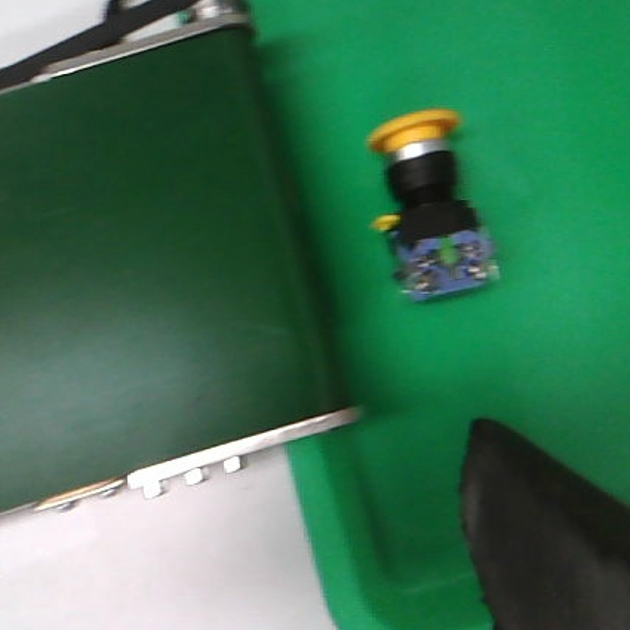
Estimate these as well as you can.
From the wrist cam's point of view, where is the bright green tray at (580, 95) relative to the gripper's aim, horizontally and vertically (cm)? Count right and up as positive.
+16.0, +3.4
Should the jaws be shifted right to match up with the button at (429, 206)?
yes
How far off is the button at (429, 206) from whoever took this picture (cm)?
29.9
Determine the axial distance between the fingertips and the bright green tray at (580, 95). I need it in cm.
24.8
